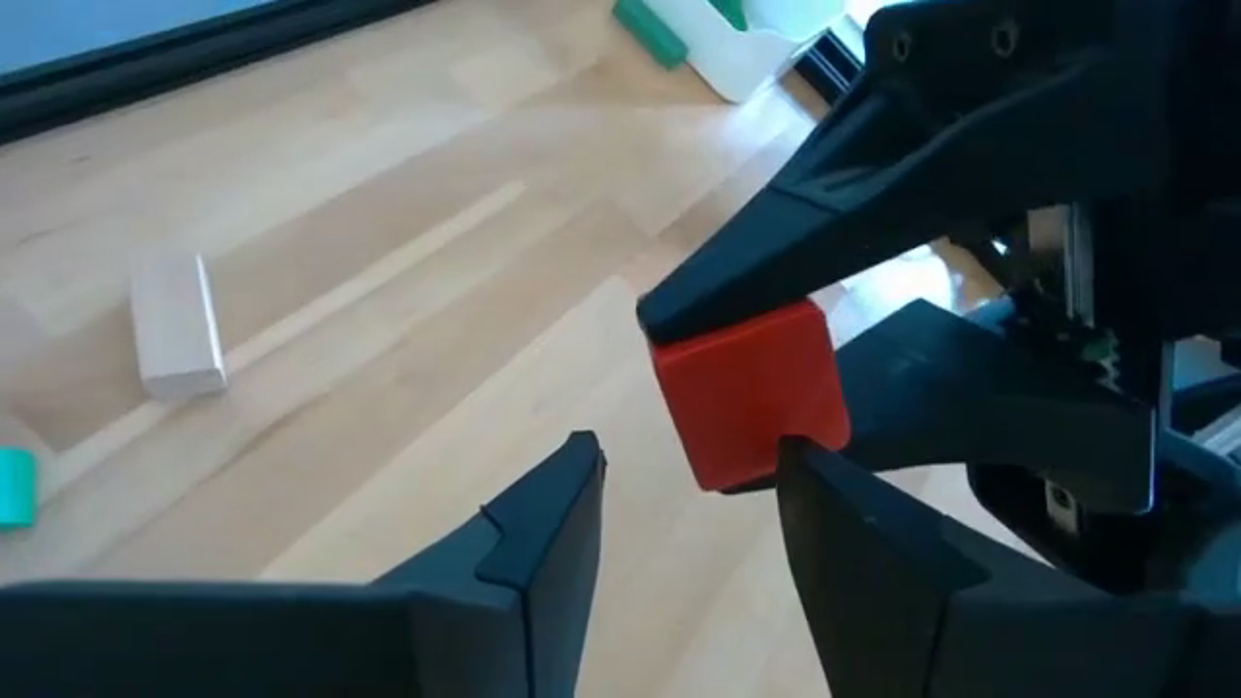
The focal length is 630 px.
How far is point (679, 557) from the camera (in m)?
0.38
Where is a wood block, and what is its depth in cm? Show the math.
Pixel: (169, 293)
Edges: (161, 257), (187, 398)
Size in the image = √((187 − 161)² + (398 − 257)²) = 143 px
Real size ≈ 6.7 cm
Distance from the camera = focal length × real size ÷ size in the image = 630 × 6.7 ÷ 143 = 29.5 cm
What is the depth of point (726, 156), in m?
0.56
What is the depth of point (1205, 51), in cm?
9.4
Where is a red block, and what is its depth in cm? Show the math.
Pixel: (747, 377)
Edges: (675, 422), (836, 373)
Size in the image = √((836 − 675)² + (422 − 373)²) = 168 px
Real size ≈ 3.0 cm
Distance from the camera = focal length × real size ÷ size in the image = 630 × 3.0 ÷ 168 = 11.2 cm
